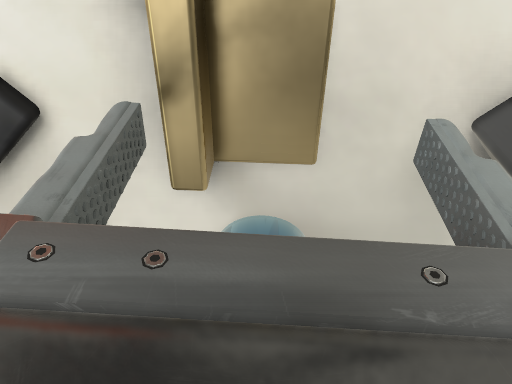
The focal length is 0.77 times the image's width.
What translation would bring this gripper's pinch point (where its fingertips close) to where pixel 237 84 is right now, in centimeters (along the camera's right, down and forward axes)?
(-2.0, -3.2, 4.5)

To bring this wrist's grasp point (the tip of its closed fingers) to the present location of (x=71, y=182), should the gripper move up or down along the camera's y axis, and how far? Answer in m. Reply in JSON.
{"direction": "down", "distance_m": 0.021}

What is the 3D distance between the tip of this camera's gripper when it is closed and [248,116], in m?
0.060

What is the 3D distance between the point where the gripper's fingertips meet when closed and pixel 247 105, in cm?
5.8

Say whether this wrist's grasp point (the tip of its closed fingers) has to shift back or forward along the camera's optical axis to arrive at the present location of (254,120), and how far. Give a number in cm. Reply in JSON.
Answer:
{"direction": "forward", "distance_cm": 5.7}

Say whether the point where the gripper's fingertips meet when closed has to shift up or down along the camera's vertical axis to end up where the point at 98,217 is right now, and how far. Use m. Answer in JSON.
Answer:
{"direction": "down", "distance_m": 0.032}

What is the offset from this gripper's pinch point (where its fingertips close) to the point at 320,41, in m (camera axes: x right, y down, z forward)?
(0.021, -0.048, 0.031)

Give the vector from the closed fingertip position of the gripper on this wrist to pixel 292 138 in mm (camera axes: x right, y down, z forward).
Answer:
(10, -6, 62)

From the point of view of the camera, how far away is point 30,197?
10.5cm

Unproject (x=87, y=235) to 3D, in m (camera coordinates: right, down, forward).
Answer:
(-0.032, 0.008, 0.077)

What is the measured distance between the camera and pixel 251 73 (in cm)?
20.3

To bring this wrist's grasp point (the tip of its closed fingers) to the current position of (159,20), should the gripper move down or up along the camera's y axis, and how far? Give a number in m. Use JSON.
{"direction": "up", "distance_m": 0.045}

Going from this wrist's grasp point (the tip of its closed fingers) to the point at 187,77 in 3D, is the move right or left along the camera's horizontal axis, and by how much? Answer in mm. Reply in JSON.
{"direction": "left", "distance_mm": 40}

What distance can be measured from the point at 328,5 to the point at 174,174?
4.31 inches

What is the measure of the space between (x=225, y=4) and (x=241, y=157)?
0.271 feet

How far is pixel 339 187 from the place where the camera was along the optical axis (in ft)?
0.804

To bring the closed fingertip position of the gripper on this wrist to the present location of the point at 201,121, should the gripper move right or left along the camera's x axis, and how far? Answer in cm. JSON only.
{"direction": "left", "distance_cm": 3.6}

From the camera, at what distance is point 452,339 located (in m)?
0.062

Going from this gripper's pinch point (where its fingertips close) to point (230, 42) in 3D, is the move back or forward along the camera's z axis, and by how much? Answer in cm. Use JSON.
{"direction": "forward", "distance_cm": 3.3}

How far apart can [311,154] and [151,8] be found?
0.114m
